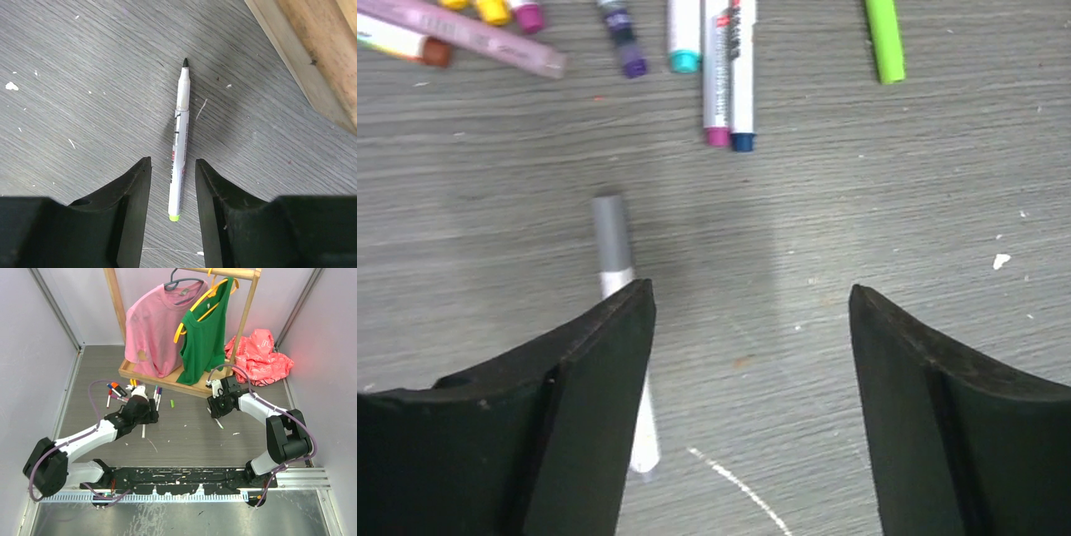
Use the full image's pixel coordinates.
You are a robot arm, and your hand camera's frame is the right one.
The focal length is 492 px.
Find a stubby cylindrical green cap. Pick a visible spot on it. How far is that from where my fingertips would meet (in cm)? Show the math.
Where the fingertips would meet: pixel (750, 292), depth ≈ 14.9 cm
Stubby cylindrical green cap: pixel (886, 34), depth ≈ 22.0 cm
Forward = object depth - fingertip depth = 22.0 - 14.9 = 7.1 cm
Right of the fingertips ≈ 6.0 cm
Down from the fingertips ≈ -10.8 cm
Distance = √(forward² + right² + down²) = √(7.1² + 6.0² + (-10.8)²) = 14.2 cm
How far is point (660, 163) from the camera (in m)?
0.21
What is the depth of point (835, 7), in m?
0.22
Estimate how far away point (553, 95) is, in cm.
19.5
